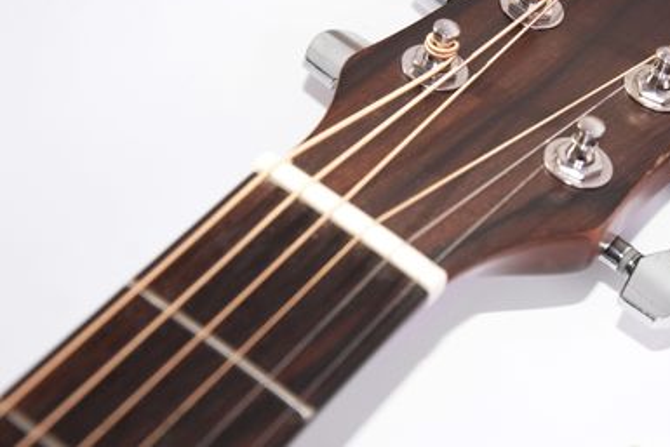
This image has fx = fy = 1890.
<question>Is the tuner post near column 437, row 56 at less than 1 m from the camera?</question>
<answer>Yes.</answer>
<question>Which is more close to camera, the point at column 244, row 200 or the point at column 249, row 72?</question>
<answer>The point at column 244, row 200.</answer>
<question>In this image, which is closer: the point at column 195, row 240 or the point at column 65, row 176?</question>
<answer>The point at column 195, row 240.</answer>
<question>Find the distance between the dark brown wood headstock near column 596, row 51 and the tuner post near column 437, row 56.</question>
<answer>0.046 m.</answer>
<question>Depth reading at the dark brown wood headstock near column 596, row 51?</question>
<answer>0.499 m.</answer>
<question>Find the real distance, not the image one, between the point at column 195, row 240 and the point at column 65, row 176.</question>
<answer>0.091 m.</answer>
